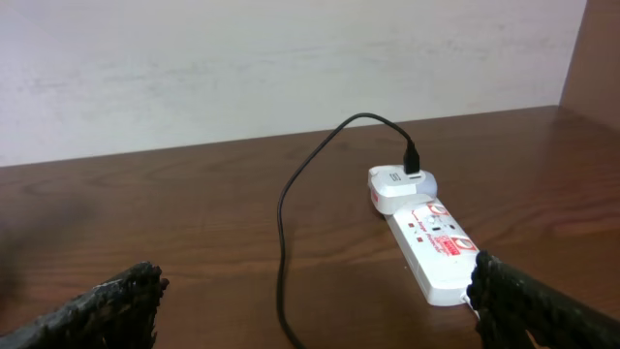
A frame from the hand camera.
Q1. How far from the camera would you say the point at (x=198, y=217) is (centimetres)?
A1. 41.0 cm

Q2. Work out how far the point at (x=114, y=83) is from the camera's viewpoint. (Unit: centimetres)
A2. 54.6 cm

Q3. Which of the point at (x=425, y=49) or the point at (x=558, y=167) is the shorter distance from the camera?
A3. the point at (x=558, y=167)

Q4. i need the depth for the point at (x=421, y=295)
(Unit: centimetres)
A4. 27.8 cm

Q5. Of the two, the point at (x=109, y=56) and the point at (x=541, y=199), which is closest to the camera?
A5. the point at (x=541, y=199)

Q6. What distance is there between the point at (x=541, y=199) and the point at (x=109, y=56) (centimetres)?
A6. 67.4 cm

